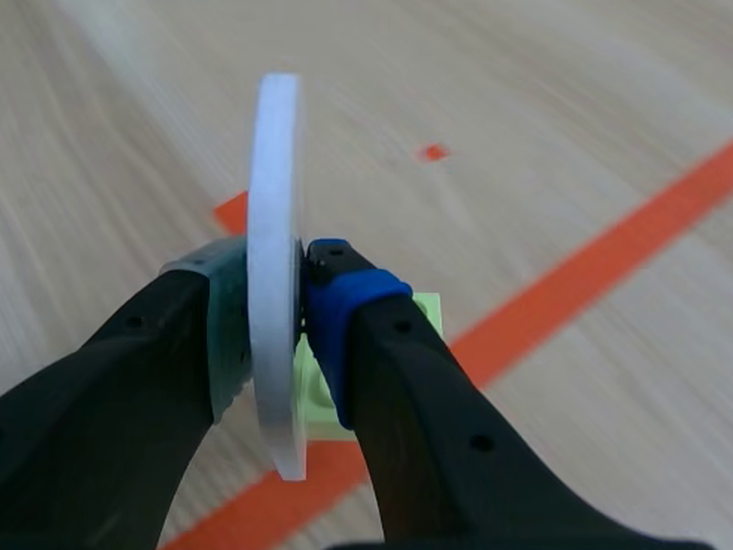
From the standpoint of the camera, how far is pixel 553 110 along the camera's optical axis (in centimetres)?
28.8

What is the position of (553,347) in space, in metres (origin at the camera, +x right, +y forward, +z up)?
(0.069, 0.218, -0.026)

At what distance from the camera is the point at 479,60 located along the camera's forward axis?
1.001ft

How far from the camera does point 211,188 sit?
24.4 cm

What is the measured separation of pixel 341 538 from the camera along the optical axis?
178 millimetres

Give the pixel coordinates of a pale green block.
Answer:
[321, 412]

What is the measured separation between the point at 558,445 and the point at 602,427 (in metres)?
0.018

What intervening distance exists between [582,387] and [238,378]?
139 mm

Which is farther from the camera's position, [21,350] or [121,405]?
[21,350]

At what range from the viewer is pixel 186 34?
0.297 metres

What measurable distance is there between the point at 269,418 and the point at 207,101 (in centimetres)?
20.7

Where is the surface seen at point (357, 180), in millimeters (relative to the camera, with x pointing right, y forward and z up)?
(-4, 253, 41)

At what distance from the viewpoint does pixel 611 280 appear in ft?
0.776

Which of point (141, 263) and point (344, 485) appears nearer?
point (344, 485)

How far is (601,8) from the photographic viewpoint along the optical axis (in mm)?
342

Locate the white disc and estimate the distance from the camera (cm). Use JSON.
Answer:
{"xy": [275, 351], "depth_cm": 9.7}

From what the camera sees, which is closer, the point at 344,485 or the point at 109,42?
the point at 344,485

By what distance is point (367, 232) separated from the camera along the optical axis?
0.238m

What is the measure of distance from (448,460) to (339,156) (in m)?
0.209
